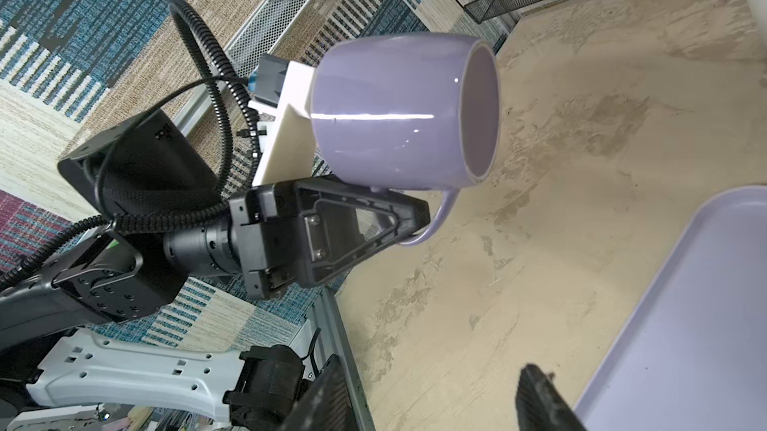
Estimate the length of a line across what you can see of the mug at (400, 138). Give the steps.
Physical span: about 10.5 cm
Edge pixels: (316, 142), (498, 135)
Span in the image = sqrt((498 - 316)^2 + (142 - 135)^2) = 182 px
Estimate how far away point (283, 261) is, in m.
0.21
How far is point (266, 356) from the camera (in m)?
0.43
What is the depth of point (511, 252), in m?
0.41
